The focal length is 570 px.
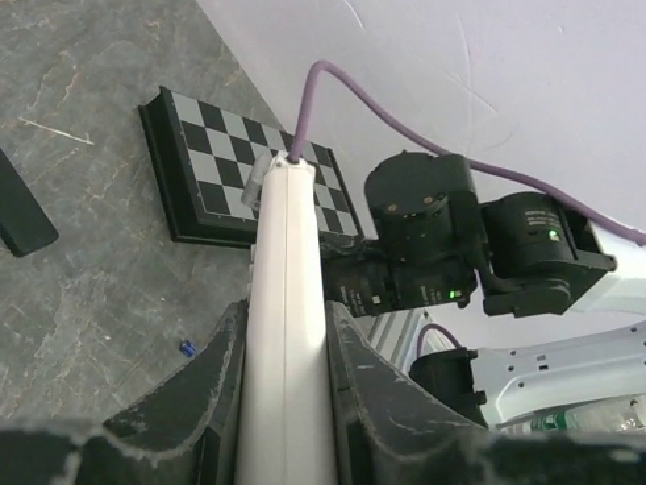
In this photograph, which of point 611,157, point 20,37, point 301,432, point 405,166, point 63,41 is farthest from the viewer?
point 611,157

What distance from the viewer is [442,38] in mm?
749

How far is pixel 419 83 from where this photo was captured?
78.1 centimetres

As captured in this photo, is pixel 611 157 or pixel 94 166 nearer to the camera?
pixel 94 166

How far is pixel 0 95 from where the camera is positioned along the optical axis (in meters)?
0.455

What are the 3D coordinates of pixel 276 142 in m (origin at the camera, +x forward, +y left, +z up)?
(0.709, 0.058, 0.124)

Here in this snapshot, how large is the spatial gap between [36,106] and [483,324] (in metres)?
0.700

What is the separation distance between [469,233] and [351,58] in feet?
1.603

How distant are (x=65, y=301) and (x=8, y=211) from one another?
0.078 meters

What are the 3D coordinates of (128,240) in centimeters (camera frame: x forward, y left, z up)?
(49.7, 17.3, 0.2)

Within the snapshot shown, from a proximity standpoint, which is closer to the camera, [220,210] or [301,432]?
[301,432]

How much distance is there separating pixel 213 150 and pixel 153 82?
115mm

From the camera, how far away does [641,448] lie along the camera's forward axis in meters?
0.035

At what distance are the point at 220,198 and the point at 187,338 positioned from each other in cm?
14.7

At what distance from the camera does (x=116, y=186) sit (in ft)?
1.685

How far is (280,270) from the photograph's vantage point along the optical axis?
132 mm

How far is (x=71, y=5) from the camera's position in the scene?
57.4 centimetres

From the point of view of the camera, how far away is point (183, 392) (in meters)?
0.086

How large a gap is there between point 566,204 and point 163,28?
51.5 cm

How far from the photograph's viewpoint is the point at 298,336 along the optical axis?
11.2 cm

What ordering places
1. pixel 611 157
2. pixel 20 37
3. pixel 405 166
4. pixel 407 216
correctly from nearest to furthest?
pixel 407 216 → pixel 405 166 → pixel 20 37 → pixel 611 157

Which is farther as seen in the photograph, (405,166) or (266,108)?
(266,108)

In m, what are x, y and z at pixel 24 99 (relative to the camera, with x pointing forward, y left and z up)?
(0.473, 0.256, 0.123)
